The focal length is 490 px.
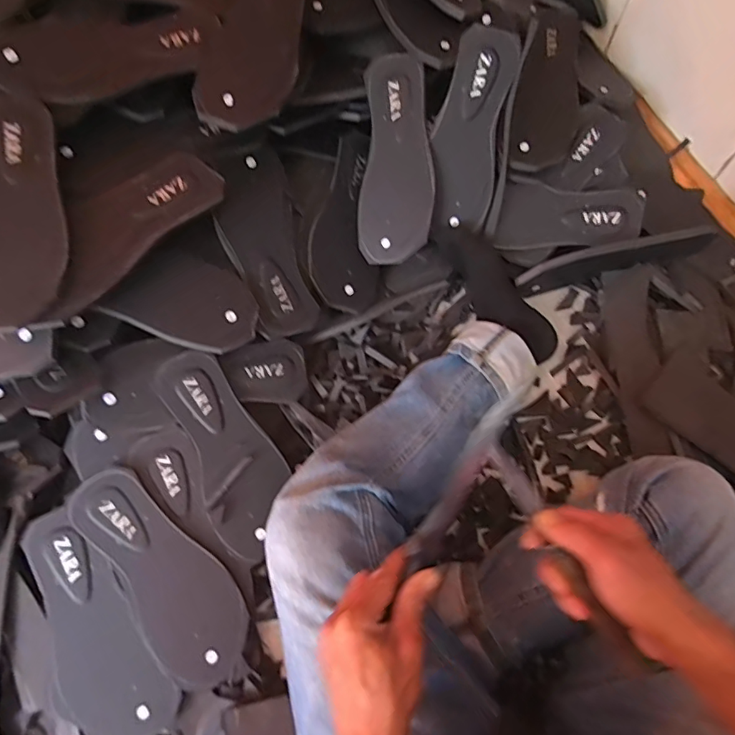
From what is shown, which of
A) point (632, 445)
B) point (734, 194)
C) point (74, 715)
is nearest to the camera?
point (74, 715)

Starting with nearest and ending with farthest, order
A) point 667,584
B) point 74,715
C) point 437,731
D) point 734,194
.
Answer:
point 667,584
point 437,731
point 74,715
point 734,194

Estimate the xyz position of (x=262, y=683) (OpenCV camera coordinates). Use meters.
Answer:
(-0.112, 0.336, 0.521)

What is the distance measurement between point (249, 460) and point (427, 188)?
0.41m

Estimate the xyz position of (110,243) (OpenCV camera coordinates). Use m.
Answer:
(-0.269, -0.130, 0.512)

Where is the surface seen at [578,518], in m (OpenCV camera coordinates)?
(0.155, 0.111, 0.358)

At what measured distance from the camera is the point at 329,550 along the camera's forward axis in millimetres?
422

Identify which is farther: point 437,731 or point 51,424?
point 51,424

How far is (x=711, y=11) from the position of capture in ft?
2.08

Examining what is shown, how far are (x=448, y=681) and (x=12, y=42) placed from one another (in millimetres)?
777

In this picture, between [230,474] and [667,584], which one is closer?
[667,584]

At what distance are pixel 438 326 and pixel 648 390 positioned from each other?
10.76 inches

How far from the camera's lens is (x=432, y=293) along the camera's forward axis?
69.8 centimetres

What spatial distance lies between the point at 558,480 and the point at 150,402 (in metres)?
0.50

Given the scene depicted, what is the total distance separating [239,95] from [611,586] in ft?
1.97

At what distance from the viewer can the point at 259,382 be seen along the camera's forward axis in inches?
23.72

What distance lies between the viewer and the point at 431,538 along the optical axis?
1.240 ft

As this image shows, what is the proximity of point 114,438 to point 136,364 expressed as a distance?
87 mm

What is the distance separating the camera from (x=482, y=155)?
642mm

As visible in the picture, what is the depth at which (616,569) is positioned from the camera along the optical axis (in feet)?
1.08

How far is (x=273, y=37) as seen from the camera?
1.898 ft

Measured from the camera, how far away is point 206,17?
0.58 metres

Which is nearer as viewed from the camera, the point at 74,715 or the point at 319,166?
the point at 74,715
